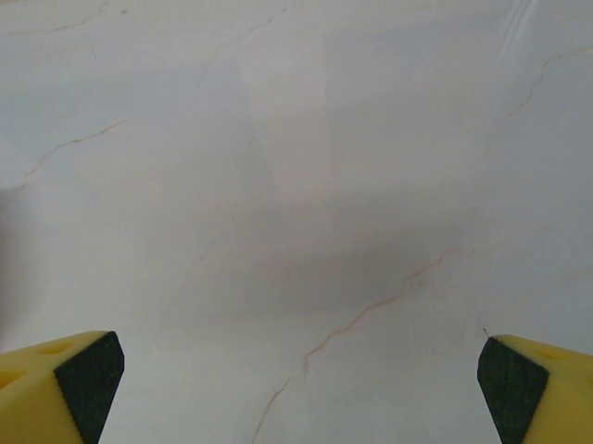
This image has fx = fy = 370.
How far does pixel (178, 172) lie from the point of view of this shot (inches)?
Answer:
About 10.7 inches.
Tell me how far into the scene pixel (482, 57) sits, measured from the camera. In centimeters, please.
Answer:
About 29.1 centimeters.
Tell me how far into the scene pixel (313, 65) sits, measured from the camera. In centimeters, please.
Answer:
About 30.9 centimeters.
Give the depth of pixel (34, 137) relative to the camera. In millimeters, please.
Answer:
About 308 millimeters.
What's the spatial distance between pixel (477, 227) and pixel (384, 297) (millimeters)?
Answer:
About 75 millimeters.
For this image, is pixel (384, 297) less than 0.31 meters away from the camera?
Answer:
Yes.
